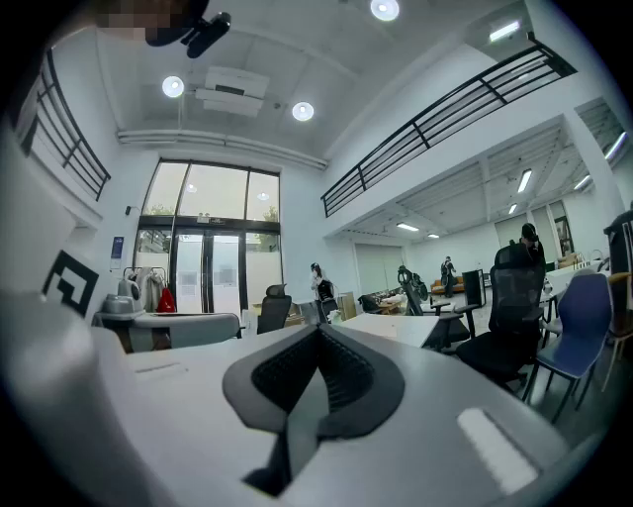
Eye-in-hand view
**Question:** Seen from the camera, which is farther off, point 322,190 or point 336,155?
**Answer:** Point 322,190.

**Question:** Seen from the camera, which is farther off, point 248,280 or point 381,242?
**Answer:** Point 381,242.

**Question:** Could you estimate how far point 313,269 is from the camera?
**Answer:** Approx. 306 cm.

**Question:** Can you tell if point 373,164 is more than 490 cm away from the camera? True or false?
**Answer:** False.

